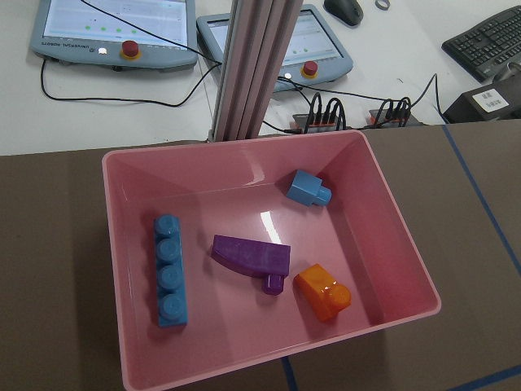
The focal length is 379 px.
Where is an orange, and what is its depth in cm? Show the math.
Location: (323, 293)
Endpoints: (309, 267), (338, 312)
Span in the image = √((338 - 309)² + (312 - 267)²) = 54 px
Physical span ≈ 6.4 cm
Distance from the camera = focal length · physical span / span in the image = 379 · 6.4 / 54 = 44.9 cm
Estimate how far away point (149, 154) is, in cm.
42.2
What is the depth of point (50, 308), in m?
0.414
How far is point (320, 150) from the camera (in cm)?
51.3
